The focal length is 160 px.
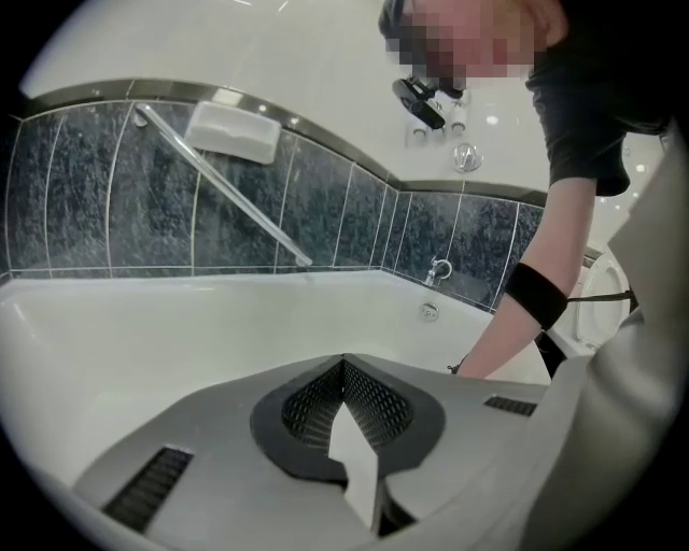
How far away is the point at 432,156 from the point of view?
0.60 meters

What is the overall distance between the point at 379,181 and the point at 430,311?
604mm

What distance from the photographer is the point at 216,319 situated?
14.09 inches

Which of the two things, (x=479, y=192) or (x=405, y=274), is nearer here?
(x=479, y=192)

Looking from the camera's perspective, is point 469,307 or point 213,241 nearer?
point 213,241

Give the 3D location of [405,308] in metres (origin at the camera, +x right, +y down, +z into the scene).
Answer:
(0.303, 0.167, 0.701)

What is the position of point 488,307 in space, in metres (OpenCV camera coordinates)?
(0.558, 0.133, 0.472)

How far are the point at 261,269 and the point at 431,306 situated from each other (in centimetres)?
65.4

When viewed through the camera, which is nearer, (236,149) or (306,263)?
(236,149)

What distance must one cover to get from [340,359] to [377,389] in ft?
0.11

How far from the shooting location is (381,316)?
0.75 meters

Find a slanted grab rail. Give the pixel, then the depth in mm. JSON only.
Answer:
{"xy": [227, 188], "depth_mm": 272}

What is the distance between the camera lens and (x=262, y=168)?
0.36 meters

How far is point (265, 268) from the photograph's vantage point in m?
0.46

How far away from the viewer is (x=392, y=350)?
719 mm

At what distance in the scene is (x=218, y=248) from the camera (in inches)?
14.13

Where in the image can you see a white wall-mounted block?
(231, 132)

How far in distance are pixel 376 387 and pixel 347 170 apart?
629mm

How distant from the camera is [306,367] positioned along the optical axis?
3.67 inches
